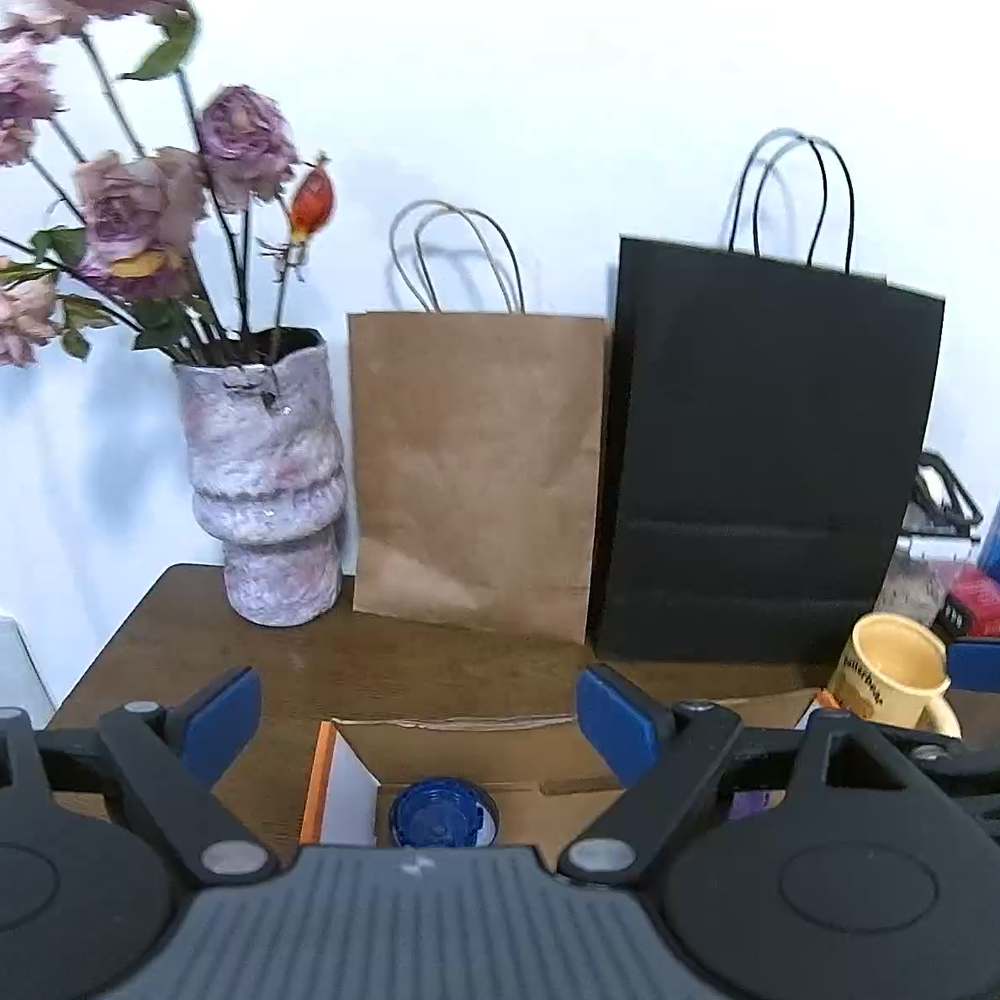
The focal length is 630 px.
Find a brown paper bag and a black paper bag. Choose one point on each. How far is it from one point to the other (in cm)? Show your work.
Brown paper bag: pixel (477, 412), depth ≈ 47.2 cm
Black paper bag: pixel (771, 389), depth ≈ 38.0 cm
Difference in the image plane ≈ 20.0 cm
Depth difference = 47.2 - 38.0 = 9.2 cm
Total distance = √(difference in the image plane² + depth difference²) = √(20.0² + 9.2²) = 22.0 cm
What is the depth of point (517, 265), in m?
0.470
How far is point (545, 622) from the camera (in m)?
0.512
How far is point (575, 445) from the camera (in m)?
0.463
